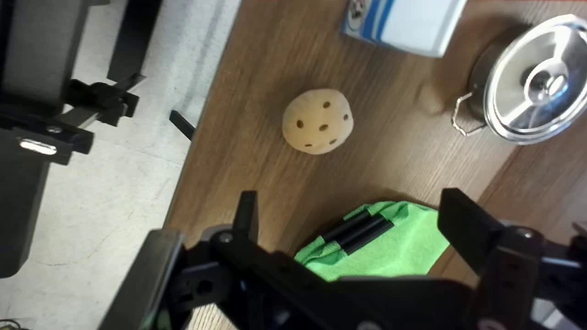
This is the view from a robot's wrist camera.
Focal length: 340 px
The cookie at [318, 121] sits 10.0 inches from the camera.
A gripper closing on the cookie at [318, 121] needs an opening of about 2.3 inches.
